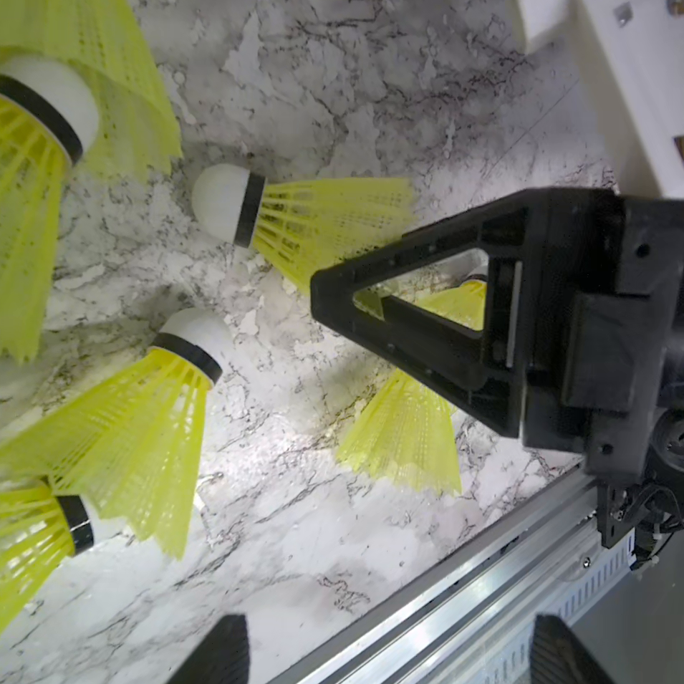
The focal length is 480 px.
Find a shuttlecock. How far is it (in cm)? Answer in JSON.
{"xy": [117, 445], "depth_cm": 13.9}
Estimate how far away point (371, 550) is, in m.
0.268
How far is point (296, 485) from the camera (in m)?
0.233
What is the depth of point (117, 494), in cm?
13.4
